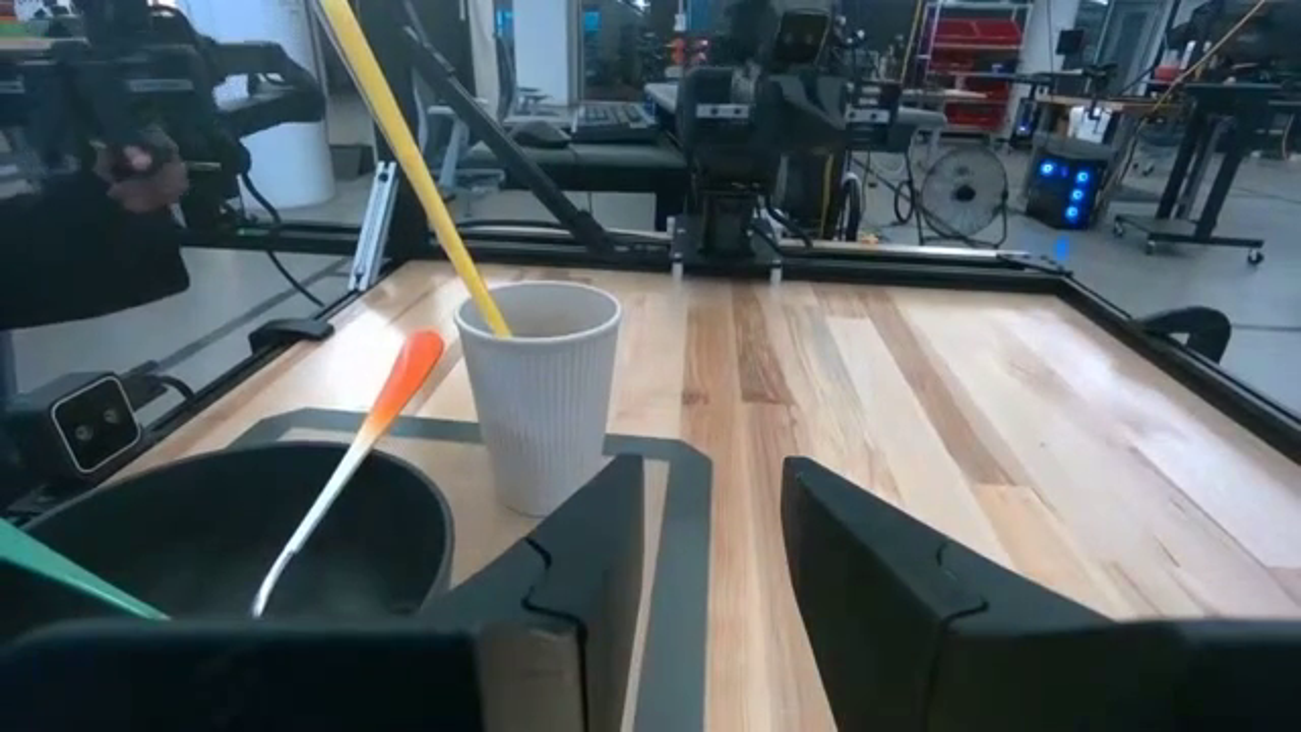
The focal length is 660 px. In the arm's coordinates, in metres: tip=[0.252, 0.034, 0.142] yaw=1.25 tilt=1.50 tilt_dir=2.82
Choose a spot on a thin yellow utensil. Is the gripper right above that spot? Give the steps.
Thin yellow utensil: at (381, 100)
Going straight down, the gripper lands: below the picture
Offset right in the picture ≈ -0.100 m
Offset up in the picture ≈ 0.137 m
Picture right, in the arm's axes = (cos(yaw), sin(yaw)) = (cos(1.25), sin(1.25)) = (0.315, 0.949)
Picture up, in the arm's axes = (-sin(yaw), cos(yaw)) = (-0.949, 0.315)
Move = offset right · picture right + offset up · picture up = -0.100 · (0.315, 0.949) + 0.137 · (-0.949, 0.315) = (-0.162, -0.052) m
Target = tip + move = (0.252, 0.034) + (-0.162, -0.052) = (0.090, -0.018) m
Length of the move = √((-0.162)² + (-0.052)²) = 0.170 m
Lined up (within 0.02 m)? 0.170 ≥ 0.02, so no
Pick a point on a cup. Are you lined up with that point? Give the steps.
Cup: at (539, 369)
Going straight down, the gripper lands: below the picture
Offset right in the picture ≈ -0.059 m
Offset up in the picture ≈ 0.178 m
Picture right, in the arm's axes = (cos(yaw), sin(yaw)) = (cos(1.25), sin(1.25)) = (0.315, 0.949)
Picture up, in the arm's axes = (-sin(yaw), cos(yaw)) = (-0.949, 0.315)
Move = offset right · picture right + offset up · picture up = -0.059 · (0.315, 0.949) + 0.178 · (-0.949, 0.315) = (-0.188, 0.000) m
Target = tip + move = (0.252, 0.034) + (-0.188, 0.000) = (0.064, 0.034) m
Length of the move = √((-0.188)² + 0.000²) = 0.188 m
Lined up (within 0.02 m)? 0.188 ≥ 0.02, so no
